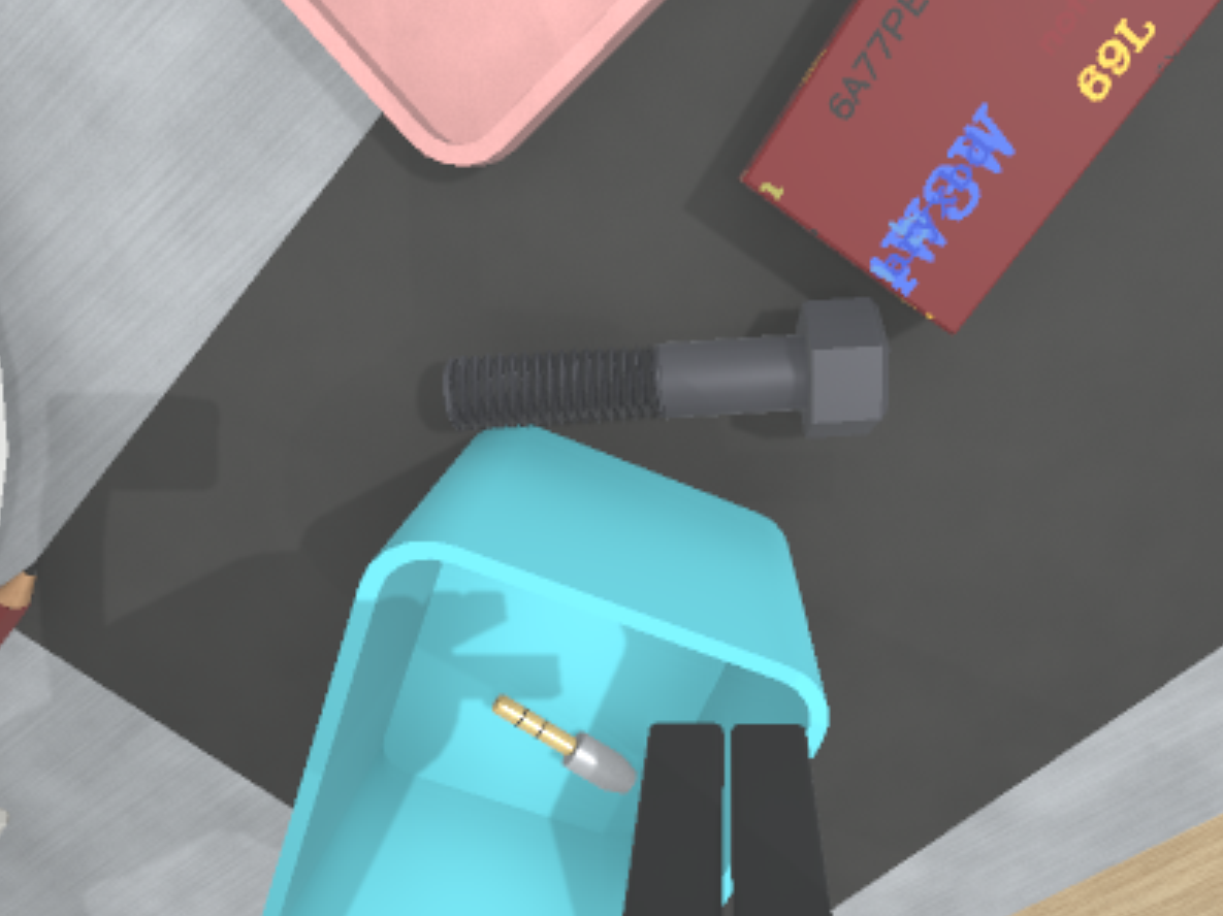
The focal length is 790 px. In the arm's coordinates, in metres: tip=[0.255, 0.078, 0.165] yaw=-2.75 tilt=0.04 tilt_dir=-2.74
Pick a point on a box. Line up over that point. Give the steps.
Box: at (1001, 35)
Going straight down, the gripper lands at: (712, 471)
Error right in the picture ~ 0.063 m
Error up in the picture ~ 0.107 m
Picture right, in the arm's axes = (cos(yaw), sin(yaw)) = (cos(-2.75), sin(-2.75)) = (-0.924, -0.382)
Picture up, in the arm's axes = (-sin(yaw), cos(yaw)) = (0.382, -0.924)
Move = error right * picture right + error up * picture up = 0.063 * (-0.924, -0.382) + 0.107 * (0.382, -0.924) = (-0.017, -0.123) m
New position = tip + move = (0.255, 0.078) + (-0.017, -0.123) = (0.238, -0.045) m
Length of the move = sqrt((-0.017)**2 + (-0.123)**2) = 0.124 m
Lined up before moving (within 0.02 m)? 0.124 >= 0.02, so no
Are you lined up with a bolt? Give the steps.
Bolt: at (692, 379)
Going straight down, the gripper lands at: (712, 471)
Error right in the picture ~ -0.004 m
Error up in the picture ~ 0.034 m
Picture right, in the arm's axes = (cos(yaw), sin(yaw)) = (cos(-2.75), sin(-2.75)) = (-0.924, -0.382)
Picture up, in the arm's axes = (-sin(yaw), cos(yaw)) = (0.382, -0.924)
Move = error right * picture right + error up * picture up = -0.004 * (-0.924, -0.382) + 0.034 * (0.382, -0.924) = (0.017, -0.030) m
New position = tip + move = (0.255, 0.078) + (0.017, -0.030) = (0.272, 0.048) m
Length of the move = sqrt(0.017**2 + (-0.030)**2) = 0.034 m
Lined up (within 0.02 m)? 0.034 >= 0.02, so no
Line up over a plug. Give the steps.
Plug: at (574, 747)
Going straight down, the gripper lands at: (712, 471)
Error right in the picture ~ -0.045 m
Error up in the picture ~ -0.090 m
Picture right, in the arm's axes = (cos(yaw), sin(yaw)) = (cos(-2.75), sin(-2.75)) = (-0.924, -0.382)
Picture up, in the arm's axes = (-sin(yaw), cos(yaw)) = (0.382, -0.924)
Move = error right * picture right + error up * picture up = -0.045 * (-0.924, -0.382) + (-0.090) * (0.382, -0.924) = (0.007, 0.100) m
New position = tip + move = (0.255, 0.078) + (0.007, 0.100) = (0.262, 0.178) m
Length of the move = sqrt(0.007**2 + 0.100**2) = 0.100 m
Lined up before moving (within 0.02 m)? 0.100 >= 0.02, so no
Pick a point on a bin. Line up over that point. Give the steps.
Bin: at (472, 787)
Going straight down, the gripper lands at: (712, 471)
Error right in the picture ~ -0.083 m
Error up in the picture ~ -0.114 m
Picture right, in the arm's axes = (cos(yaw), sin(yaw)) = (cos(-2.75), sin(-2.75)) = (-0.924, -0.382)
Picture up, in the arm's axes = (-sin(yaw), cos(yaw)) = (0.382, -0.924)
Move = error right * picture right + error up * picture up = -0.083 * (-0.924, -0.382) + (-0.114) * (0.382, -0.924) = (0.033, 0.137) m
New position = tip + move = (0.255, 0.078) + (0.033, 0.137) = (0.288, 0.215) m
Length of the move = sqrt(0.033**2 + 0.137**2) = 0.141 m
Lined up before moving (within 0.02 m)? 0.141 >= 0.02, so no
